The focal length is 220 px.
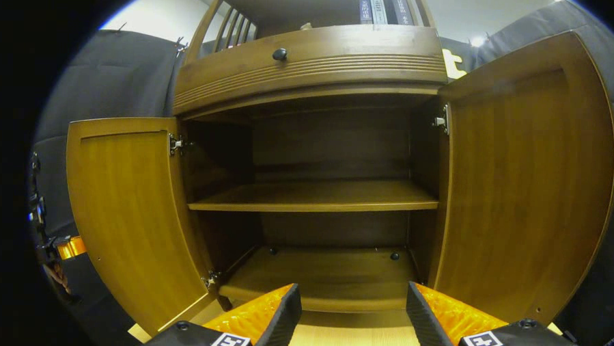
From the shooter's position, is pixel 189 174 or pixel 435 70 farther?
pixel 189 174

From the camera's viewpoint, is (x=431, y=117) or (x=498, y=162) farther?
(x=431, y=117)

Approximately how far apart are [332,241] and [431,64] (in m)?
0.653

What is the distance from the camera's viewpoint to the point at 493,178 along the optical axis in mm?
174

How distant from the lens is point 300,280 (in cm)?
52.2

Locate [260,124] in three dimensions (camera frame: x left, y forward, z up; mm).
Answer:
(157, 696, 179)

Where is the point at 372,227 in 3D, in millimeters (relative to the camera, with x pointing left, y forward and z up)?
(-214, 678, -204)

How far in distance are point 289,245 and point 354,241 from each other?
0.234 metres

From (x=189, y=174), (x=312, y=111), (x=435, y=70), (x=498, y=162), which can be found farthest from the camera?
(x=312, y=111)

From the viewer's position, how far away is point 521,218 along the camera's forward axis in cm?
12.2

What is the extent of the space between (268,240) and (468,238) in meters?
0.676

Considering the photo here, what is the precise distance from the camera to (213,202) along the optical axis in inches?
17.35

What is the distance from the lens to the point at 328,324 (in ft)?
1.436

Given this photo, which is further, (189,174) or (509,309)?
(189,174)

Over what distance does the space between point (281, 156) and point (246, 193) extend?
219mm

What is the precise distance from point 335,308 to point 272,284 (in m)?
0.187

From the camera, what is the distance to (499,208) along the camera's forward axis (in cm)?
16.0

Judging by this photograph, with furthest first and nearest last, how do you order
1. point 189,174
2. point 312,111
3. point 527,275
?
point 312,111, point 189,174, point 527,275

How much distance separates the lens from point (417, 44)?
10.95 inches

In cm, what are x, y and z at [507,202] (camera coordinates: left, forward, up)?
(-19.5, 14.7, -2.8)

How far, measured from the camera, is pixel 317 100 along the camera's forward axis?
0.395 m

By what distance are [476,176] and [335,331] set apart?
51.0 cm

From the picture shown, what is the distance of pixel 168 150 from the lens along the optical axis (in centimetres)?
39.9
